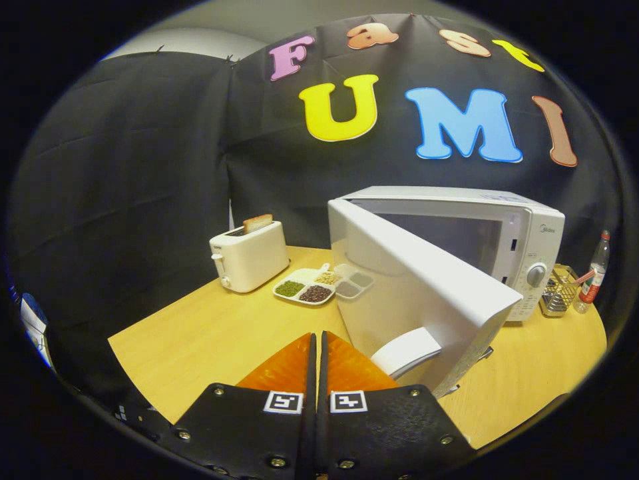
**i need the depth for the divided tray at x=306, y=287**
541 millimeters

**Can you tell how far the microwave at x=510, y=233 is from the camera?**
246 millimeters

**Give me the range from the camera to the toaster at x=249, y=257.**
531 millimeters

